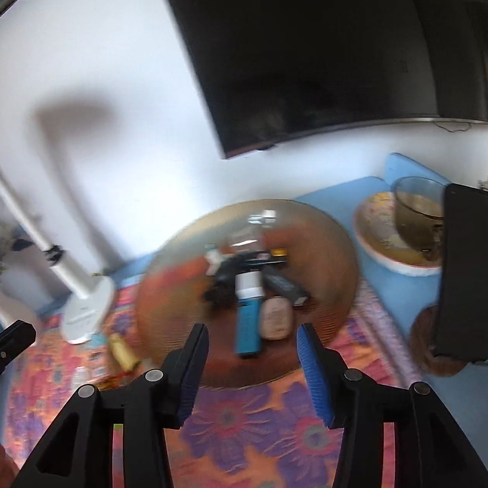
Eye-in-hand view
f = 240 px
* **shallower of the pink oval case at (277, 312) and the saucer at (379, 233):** the pink oval case
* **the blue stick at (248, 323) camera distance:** 28 cm
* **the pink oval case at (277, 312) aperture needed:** 4 cm
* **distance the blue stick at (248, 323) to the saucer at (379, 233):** 25 cm
